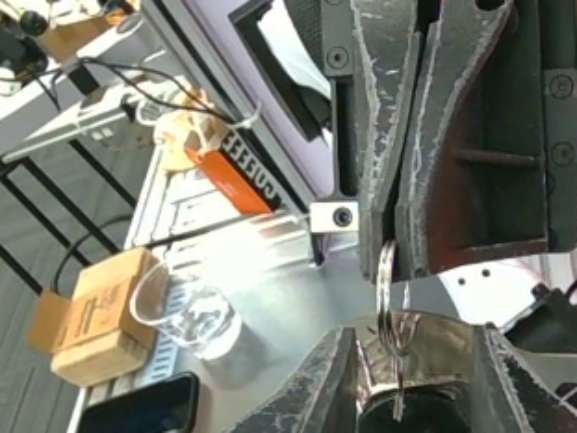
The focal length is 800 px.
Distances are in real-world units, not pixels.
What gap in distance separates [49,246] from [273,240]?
182.3 cm

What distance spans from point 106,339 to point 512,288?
51.2 cm

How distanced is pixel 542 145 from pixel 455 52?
0.044 m

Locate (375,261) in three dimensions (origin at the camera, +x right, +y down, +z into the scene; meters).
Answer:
(0.016, 0.008, 0.147)

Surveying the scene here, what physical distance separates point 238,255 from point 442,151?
2.725 feet

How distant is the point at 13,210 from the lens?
2913 mm

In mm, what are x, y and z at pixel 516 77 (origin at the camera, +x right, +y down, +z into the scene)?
(61, -37, 207)

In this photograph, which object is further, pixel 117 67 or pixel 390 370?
pixel 117 67

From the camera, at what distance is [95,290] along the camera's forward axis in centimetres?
97.6

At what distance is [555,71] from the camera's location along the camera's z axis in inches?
8.21

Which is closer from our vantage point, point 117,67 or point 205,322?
point 117,67

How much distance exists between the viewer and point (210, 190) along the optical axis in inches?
43.41

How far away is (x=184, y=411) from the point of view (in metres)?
0.840

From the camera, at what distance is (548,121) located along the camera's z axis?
20.9 centimetres

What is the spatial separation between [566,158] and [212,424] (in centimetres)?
67.3

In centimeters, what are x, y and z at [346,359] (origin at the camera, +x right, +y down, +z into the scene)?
(0.9, 2.3, 12.6)

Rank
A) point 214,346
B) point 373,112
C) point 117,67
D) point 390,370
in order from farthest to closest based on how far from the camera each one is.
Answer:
point 214,346 → point 117,67 → point 373,112 → point 390,370

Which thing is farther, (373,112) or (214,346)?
(214,346)

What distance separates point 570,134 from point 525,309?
1.161 ft

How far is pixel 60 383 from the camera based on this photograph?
7.404 ft

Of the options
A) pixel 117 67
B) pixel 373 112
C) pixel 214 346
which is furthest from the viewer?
pixel 214 346

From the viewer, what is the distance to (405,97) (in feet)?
0.562

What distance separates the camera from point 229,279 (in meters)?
0.964
